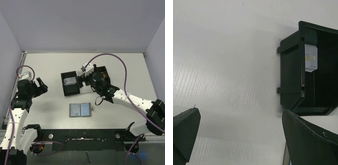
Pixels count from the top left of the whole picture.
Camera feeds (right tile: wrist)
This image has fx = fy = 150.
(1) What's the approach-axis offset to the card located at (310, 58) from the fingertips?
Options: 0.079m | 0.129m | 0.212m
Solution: 0.212m
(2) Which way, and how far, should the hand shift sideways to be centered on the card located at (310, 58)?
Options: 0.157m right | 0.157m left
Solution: 0.157m right
